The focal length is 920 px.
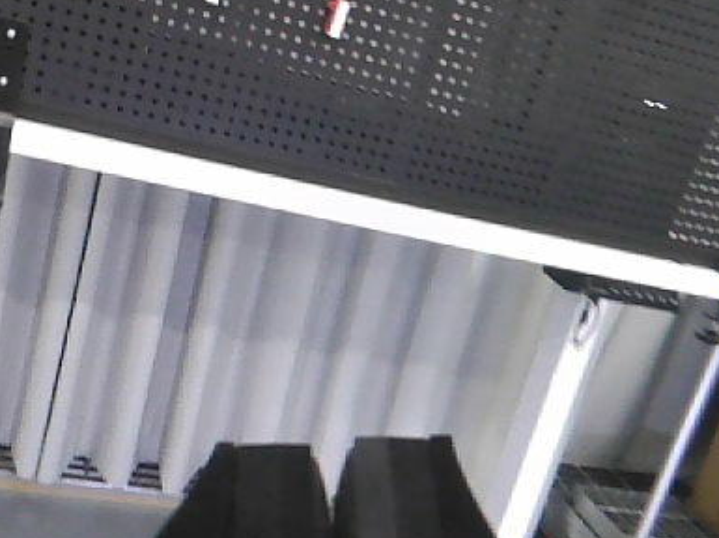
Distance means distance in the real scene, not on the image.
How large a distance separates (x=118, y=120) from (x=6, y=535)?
0.998m

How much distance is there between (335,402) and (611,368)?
0.718 m

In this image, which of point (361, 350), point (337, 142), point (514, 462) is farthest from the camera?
point (361, 350)

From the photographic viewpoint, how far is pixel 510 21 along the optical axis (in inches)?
38.80

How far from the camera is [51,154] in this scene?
2.904 feet

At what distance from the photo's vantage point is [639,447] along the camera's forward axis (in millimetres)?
2320

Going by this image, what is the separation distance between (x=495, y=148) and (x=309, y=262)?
0.780 meters

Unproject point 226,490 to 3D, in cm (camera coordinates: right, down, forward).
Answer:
(-1.5, 2.5, 10.4)

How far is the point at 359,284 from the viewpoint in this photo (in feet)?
5.901

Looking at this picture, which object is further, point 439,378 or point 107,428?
point 439,378

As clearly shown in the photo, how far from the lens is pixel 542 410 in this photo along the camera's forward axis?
1440mm

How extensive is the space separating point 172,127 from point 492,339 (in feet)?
3.730

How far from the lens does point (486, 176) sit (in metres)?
1.036

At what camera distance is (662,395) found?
7.440 ft

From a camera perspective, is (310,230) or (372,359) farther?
(372,359)

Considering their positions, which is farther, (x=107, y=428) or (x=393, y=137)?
(x=107, y=428)

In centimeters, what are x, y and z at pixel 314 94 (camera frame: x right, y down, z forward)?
(-4.7, -18.2, 95.6)

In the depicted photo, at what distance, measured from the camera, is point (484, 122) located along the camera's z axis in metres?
1.014

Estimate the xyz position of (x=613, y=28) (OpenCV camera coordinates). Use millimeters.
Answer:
(277, -262, 1020)

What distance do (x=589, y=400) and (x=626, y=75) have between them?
1302 millimetres

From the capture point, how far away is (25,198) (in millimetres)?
1579

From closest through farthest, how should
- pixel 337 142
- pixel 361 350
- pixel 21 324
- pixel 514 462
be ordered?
pixel 337 142, pixel 514 462, pixel 21 324, pixel 361 350

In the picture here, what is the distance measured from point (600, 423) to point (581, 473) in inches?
5.09
